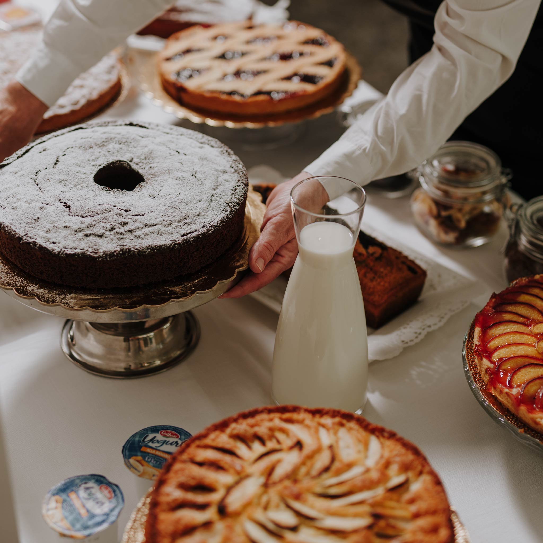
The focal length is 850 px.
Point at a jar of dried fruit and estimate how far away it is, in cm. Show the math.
Pixel: (460, 194)
Opposite edges: (447, 244), (474, 143)
Apparent size = √((474 − 447)² + (244 − 143)²) = 105 px
Actual size ≈ 13.7 cm
Distance from the camera = focal length × actual size / apparent size = 850 × 13.7 / 105 = 110.9 cm
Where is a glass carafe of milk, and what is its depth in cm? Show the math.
Pixel: (323, 301)
Opposite edges: (319, 405), (328, 177)
Apparent size = √((328 − 319)² + (405 − 177)²) = 228 px
Actual size ≈ 22.3 cm
Distance from the camera = focal length × actual size / apparent size = 850 × 22.3 / 228 = 83.1 cm
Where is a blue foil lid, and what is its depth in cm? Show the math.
Pixel: (83, 505)
Opposite edges: (43, 515), (123, 496)
Apparent size = √((123 − 43)² + (515 − 496)²) = 82 px
Actual size ≈ 7.1 cm
Distance from the camera = focal length × actual size / apparent size = 850 × 7.1 / 82 = 73.6 cm
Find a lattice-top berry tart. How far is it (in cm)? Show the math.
Pixel: (251, 66)
Opposite edges: (160, 68), (344, 65)
Apparent size = √((344 − 160)² + (68 − 65)²) = 184 px
Actual size ≈ 29.2 cm
Distance from the camera = focal length × actual size / apparent size = 850 × 29.2 / 184 = 134.9 cm
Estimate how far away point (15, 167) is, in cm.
92.7
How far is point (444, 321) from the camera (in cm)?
99.9
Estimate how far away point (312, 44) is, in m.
1.423
